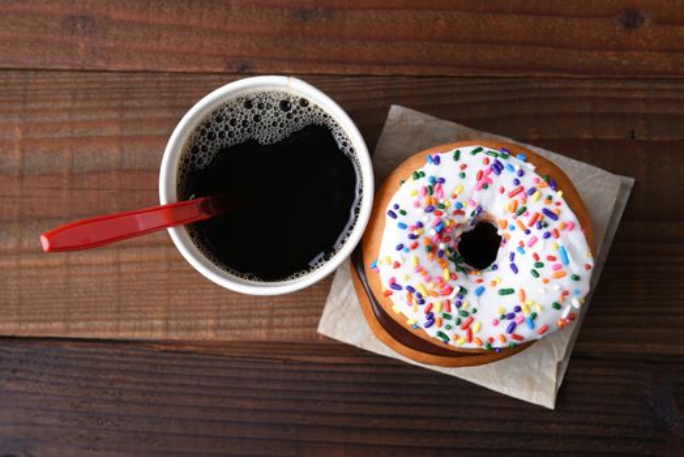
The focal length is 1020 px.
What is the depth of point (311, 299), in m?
0.472
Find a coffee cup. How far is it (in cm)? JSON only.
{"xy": [269, 183], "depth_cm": 44.5}
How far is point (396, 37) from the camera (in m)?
0.476
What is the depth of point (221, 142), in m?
0.434
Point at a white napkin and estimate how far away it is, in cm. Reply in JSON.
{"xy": [543, 354], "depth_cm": 46.3}
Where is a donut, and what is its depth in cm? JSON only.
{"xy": [475, 251], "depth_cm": 44.4}
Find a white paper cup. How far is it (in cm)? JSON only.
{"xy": [188, 131], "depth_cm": 42.0}
